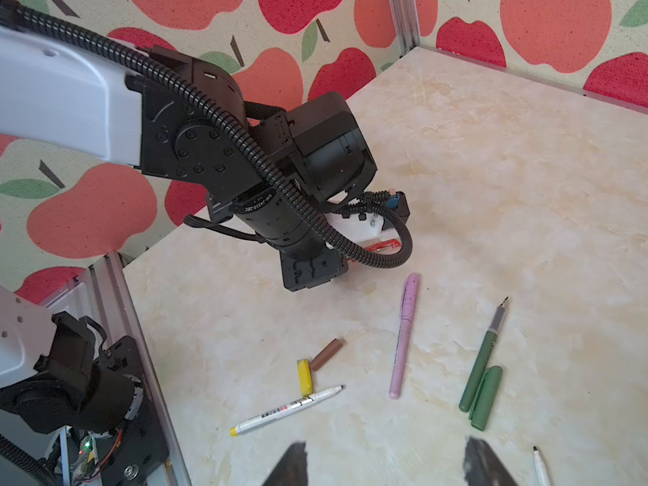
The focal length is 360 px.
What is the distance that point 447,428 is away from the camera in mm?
316

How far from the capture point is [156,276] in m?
0.626

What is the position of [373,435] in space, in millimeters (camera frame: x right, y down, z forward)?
(51, 179, 343)

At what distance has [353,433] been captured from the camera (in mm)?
352

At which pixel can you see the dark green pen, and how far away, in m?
(482, 361), 0.328 m

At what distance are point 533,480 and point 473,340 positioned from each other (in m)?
0.126

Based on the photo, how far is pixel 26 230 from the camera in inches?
25.38

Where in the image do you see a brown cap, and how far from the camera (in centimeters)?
(328,353), 40.9 centimeters

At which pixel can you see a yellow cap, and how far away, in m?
(305,377), 0.399 m

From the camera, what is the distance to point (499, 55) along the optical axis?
629 millimetres

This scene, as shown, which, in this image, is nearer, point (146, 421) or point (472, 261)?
point (472, 261)

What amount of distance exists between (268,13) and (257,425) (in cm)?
61.7

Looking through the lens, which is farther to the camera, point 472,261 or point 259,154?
point 472,261

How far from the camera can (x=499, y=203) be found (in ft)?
1.440

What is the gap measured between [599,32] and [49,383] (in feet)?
2.532

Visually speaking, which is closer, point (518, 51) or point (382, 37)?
point (518, 51)

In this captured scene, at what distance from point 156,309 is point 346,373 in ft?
1.087

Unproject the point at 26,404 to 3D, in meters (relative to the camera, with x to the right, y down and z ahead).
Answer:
(-0.264, 0.139, 0.372)

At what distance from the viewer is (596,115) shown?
457mm

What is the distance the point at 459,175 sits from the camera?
0.496 metres
